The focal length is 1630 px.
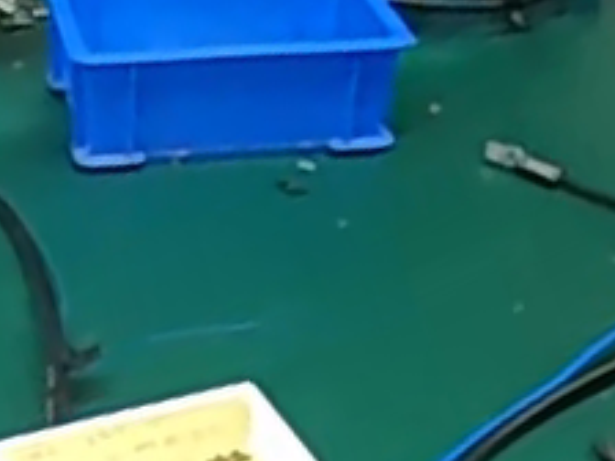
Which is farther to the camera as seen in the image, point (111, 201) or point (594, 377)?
point (111, 201)

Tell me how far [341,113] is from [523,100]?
124 millimetres

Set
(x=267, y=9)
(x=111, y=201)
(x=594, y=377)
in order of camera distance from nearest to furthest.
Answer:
1. (x=594, y=377)
2. (x=111, y=201)
3. (x=267, y=9)

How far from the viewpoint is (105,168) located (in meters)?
0.670

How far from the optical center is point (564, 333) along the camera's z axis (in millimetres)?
598

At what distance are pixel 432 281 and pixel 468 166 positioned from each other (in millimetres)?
91

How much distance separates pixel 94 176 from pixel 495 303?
0.571 feet

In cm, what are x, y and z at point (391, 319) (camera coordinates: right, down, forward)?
(3.0, 3.3, 59.7)

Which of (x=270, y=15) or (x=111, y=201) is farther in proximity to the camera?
(x=270, y=15)

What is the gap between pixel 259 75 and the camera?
668mm

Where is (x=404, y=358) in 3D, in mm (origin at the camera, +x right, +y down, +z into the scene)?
(34, 45, 578)

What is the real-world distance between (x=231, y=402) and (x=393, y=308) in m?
0.198

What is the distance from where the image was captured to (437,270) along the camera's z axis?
0.628 metres

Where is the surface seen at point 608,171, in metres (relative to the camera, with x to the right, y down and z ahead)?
(0.126, -0.025, 0.700)

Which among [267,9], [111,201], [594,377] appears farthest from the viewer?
[267,9]

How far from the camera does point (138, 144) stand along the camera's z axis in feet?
2.193

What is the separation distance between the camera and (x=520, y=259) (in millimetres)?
634

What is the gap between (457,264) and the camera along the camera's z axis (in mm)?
630

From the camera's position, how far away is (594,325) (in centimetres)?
60.5

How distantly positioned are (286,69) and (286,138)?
0.100 ft

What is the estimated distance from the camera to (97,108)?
2.162 feet

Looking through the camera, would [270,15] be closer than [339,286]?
No
